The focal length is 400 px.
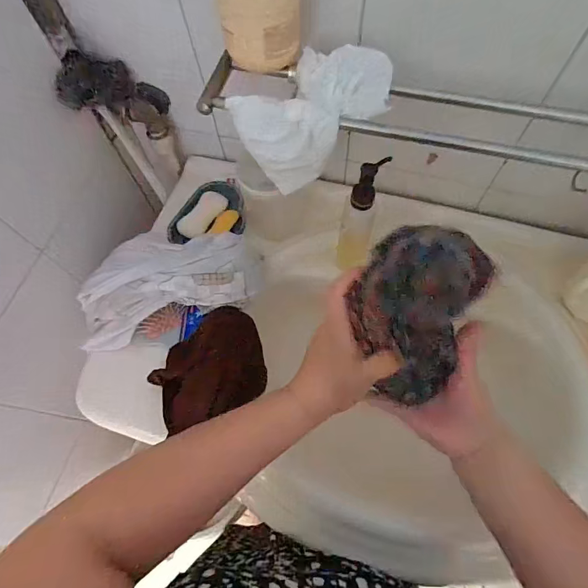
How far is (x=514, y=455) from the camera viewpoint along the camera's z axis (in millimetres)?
334

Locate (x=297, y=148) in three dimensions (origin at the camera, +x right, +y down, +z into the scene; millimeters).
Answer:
(4, -146, 398)

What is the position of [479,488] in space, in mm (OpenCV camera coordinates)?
(163, 170, 346)

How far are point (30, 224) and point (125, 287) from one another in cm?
14.7

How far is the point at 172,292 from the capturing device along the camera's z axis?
487 millimetres

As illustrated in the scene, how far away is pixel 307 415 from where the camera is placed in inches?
13.59

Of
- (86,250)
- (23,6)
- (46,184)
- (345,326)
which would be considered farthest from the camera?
(86,250)

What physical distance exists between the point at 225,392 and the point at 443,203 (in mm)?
406

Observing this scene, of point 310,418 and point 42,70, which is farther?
point 42,70

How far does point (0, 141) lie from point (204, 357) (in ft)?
1.079

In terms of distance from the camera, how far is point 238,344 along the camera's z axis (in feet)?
1.646

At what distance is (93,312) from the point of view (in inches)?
20.77

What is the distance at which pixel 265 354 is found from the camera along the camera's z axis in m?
0.532

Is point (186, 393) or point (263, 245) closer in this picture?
point (186, 393)

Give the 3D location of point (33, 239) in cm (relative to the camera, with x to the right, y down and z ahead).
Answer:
(-33.1, -6.9, 50.3)

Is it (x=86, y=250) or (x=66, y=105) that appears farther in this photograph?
(x=86, y=250)

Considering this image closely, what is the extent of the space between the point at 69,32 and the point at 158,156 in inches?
7.07

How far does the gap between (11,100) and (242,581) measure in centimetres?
52.0

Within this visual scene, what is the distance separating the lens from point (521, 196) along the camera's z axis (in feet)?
1.775

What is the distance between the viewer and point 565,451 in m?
0.485

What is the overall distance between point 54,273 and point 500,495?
575 mm

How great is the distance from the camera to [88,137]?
20.89 inches

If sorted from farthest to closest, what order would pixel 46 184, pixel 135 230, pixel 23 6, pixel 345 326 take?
pixel 135 230
pixel 46 184
pixel 23 6
pixel 345 326
